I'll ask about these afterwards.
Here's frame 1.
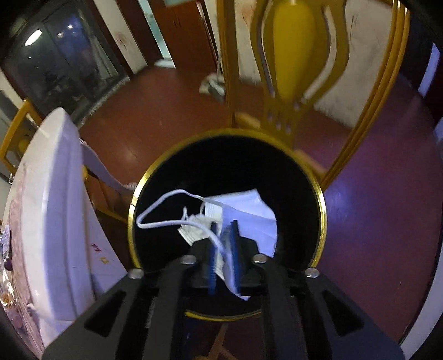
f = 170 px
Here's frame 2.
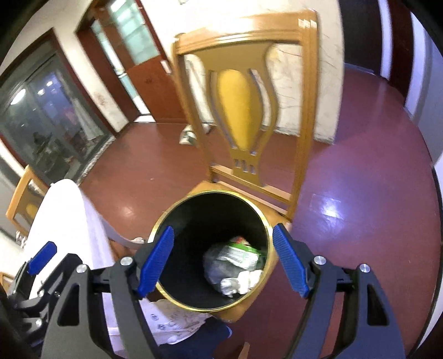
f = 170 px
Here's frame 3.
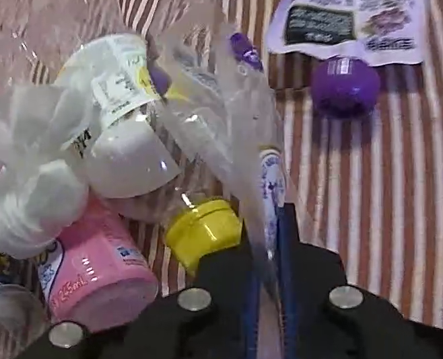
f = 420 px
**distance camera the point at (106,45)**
I'd estimate 17.7 cm.

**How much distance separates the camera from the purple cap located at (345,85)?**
Looks like 17.0 cm.

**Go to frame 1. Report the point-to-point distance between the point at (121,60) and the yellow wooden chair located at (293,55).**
I get 276.1 cm.

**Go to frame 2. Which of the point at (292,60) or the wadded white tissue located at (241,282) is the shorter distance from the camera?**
the wadded white tissue located at (241,282)

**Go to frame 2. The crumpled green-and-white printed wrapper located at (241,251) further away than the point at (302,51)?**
Yep.

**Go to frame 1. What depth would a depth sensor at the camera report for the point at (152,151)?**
About 117.5 cm from the camera.

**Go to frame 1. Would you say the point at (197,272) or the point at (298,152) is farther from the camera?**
The point at (298,152), I'd say.

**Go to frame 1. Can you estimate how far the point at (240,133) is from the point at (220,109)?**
I get 112.4 cm.

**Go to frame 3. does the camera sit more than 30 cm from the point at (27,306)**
Nope.

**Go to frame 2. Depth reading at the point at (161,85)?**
146.6 cm, roughly.

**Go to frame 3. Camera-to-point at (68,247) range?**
Estimated at 17.1 cm.

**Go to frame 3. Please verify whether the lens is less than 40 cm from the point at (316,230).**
Yep.

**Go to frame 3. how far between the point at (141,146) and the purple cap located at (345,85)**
Estimated: 9.0 cm.

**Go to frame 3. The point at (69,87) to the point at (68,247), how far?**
approx 6.8 cm

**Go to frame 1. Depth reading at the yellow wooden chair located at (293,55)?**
It's 23.8 cm away.

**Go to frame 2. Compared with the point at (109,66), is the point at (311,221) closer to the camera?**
Yep.

